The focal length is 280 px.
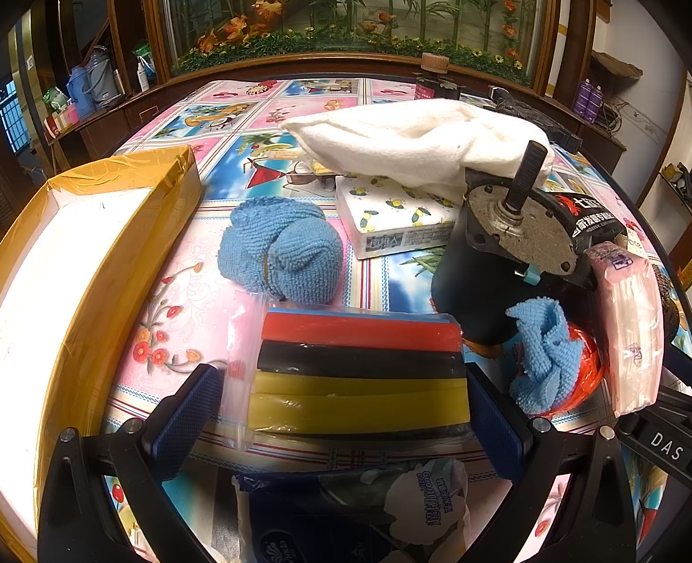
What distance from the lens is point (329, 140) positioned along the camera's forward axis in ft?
0.355

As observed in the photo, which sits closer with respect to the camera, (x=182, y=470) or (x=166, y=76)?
(x=182, y=470)

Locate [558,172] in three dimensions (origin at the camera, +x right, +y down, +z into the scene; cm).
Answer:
(27.3, -14.0, 25.5)

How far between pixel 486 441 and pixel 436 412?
2.3 centimetres

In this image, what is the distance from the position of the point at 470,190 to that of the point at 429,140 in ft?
0.089

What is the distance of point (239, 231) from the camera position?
0.336 ft

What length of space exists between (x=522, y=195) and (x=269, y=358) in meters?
0.107

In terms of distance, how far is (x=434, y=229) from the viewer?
0.141 m

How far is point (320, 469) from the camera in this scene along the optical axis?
0.088m

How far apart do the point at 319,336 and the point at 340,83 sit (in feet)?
1.631

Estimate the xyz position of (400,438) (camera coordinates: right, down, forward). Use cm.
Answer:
(1.8, 5.0, 7.7)

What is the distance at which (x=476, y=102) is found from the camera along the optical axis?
1.329 feet

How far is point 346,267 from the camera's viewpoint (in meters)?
0.148

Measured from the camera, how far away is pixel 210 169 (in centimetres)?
21.4

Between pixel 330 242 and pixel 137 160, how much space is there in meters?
0.191

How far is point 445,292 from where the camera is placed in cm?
12.2

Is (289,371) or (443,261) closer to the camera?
(289,371)

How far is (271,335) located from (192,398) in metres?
0.037

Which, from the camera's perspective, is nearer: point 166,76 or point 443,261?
point 443,261

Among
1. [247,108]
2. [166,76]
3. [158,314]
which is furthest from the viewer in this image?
[166,76]

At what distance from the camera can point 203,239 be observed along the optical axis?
16.0 centimetres

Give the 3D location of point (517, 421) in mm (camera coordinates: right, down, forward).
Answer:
(53, 43, 65)

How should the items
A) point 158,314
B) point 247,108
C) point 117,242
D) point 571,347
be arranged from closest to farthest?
point 571,347 < point 117,242 < point 158,314 < point 247,108
